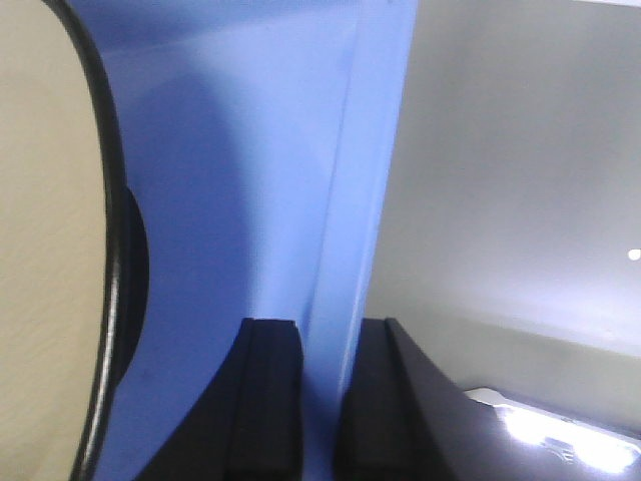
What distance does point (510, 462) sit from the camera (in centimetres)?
6.6

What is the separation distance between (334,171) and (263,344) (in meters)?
0.040

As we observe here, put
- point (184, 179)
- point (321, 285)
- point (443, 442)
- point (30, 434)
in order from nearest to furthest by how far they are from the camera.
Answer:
1. point (443, 442)
2. point (321, 285)
3. point (30, 434)
4. point (184, 179)

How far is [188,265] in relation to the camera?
191 millimetres

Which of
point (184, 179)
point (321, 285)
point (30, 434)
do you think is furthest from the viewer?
point (184, 179)

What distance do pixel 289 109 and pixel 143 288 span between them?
10.0 cm

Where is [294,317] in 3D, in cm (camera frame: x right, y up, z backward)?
(-0.8, -3.1, -16.2)

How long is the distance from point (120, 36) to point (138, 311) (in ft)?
0.397

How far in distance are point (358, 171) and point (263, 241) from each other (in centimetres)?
7.4

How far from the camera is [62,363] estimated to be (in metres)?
0.157

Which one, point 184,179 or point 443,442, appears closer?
point 443,442

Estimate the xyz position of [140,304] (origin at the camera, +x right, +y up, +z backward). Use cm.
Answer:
(-7.4, -3.3, -20.5)

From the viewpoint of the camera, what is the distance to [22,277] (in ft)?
0.559

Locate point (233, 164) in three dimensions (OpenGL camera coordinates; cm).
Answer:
(-3.1, 2.1, -17.8)

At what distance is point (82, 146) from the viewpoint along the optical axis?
0.512 ft

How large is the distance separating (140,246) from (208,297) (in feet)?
0.162

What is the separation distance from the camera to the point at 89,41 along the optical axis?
0.428ft

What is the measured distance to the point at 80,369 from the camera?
151 mm

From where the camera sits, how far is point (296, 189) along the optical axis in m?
0.165

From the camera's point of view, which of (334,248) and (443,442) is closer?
(443,442)

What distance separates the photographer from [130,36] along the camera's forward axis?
21.9cm

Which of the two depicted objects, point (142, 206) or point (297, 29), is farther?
point (142, 206)

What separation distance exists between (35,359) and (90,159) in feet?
0.225
